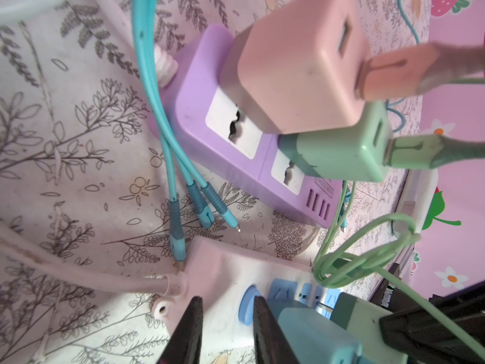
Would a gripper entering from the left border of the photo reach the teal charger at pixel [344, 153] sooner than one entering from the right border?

no

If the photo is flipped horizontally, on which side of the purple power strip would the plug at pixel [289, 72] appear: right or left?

left

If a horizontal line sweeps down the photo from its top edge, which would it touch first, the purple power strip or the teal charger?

the purple power strip

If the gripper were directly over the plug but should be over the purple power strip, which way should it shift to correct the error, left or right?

left

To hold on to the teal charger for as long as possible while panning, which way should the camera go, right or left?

right

